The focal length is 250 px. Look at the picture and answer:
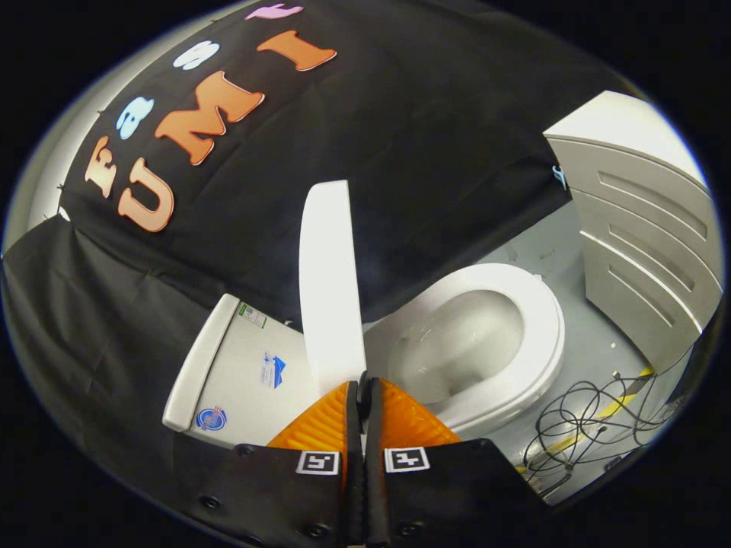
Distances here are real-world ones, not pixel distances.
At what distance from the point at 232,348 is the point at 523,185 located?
125.4 centimetres

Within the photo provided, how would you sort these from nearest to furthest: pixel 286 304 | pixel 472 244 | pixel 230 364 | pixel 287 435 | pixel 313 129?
pixel 287 435 < pixel 230 364 < pixel 313 129 < pixel 472 244 < pixel 286 304

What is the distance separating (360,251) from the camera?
3.528 feet

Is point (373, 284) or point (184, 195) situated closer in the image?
point (184, 195)

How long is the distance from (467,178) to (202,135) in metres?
1.067

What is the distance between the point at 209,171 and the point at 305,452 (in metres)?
1.045

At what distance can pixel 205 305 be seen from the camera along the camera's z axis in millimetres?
1070

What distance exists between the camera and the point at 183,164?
70.3 centimetres

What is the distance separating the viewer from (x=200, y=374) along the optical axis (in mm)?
325

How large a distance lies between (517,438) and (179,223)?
4.678 ft

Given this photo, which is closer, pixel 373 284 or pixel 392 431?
pixel 392 431

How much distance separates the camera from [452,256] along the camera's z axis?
3.745 feet

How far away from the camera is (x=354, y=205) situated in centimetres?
93.1

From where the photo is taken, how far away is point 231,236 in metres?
0.951

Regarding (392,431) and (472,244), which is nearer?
(392,431)

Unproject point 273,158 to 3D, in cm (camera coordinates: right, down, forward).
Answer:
(-32.8, -48.2, 77.0)

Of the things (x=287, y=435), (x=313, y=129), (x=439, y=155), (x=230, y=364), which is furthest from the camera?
(x=439, y=155)

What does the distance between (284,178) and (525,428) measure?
1111 millimetres

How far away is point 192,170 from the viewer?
28.74 inches

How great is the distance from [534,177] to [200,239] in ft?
5.055

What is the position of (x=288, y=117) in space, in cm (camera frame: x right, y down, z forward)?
(-26.4, -63.3, 67.8)

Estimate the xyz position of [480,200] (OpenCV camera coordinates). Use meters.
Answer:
(0.494, -0.367, 0.952)

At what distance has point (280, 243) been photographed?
39.68 inches
